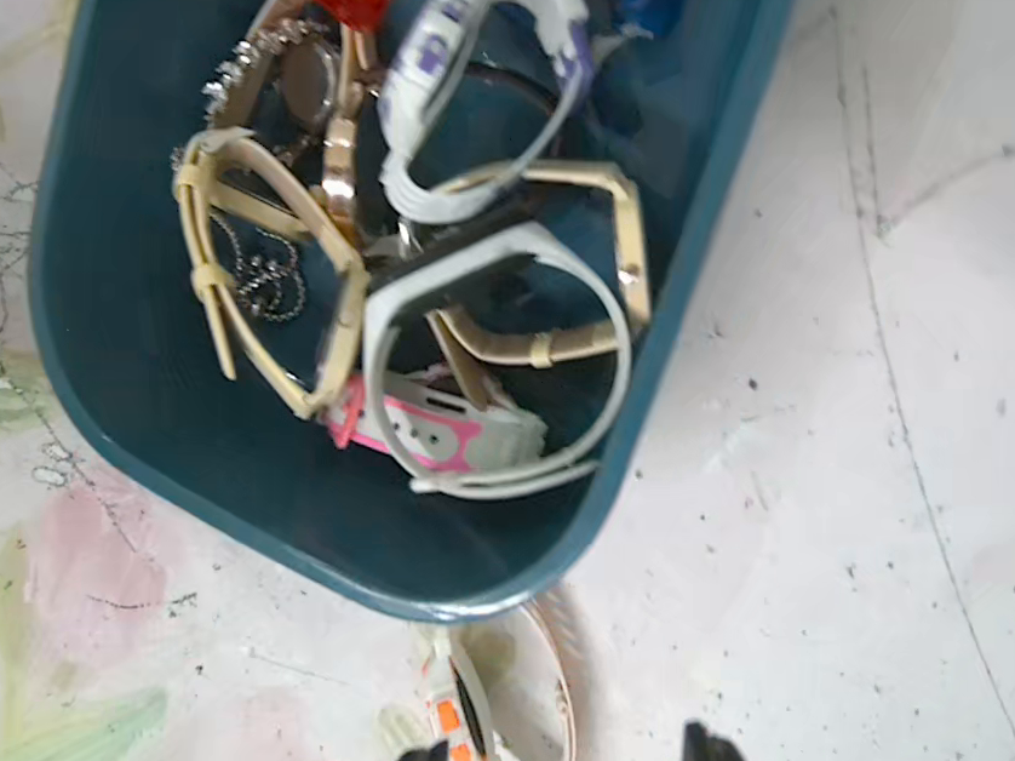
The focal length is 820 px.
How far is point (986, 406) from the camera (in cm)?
21.1
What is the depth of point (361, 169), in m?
0.23
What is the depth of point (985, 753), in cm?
21.6
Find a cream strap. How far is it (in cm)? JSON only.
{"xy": [400, 297], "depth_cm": 19.7}
